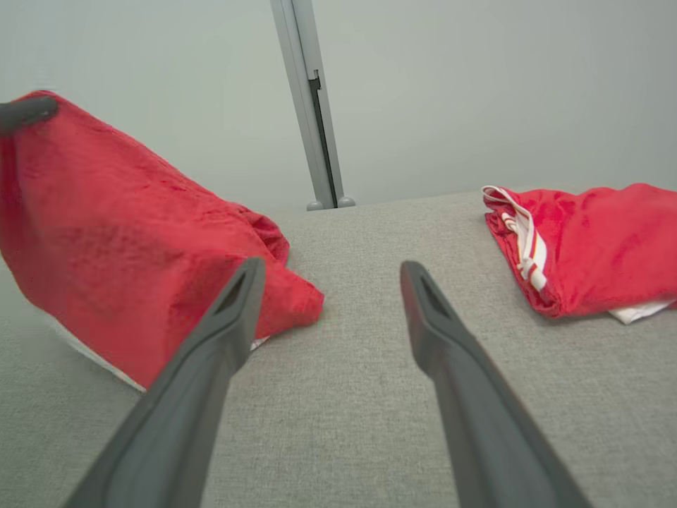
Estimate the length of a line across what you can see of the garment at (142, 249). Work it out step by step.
Actual span ~ 13.4 cm
Endpoints: (86, 345), (186, 176)
Span in pixels = sqrt((186 - 86)**2 + (345 - 176)**2) = 196 px
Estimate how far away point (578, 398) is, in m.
0.20
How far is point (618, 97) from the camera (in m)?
0.61
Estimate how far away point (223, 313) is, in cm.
8.5
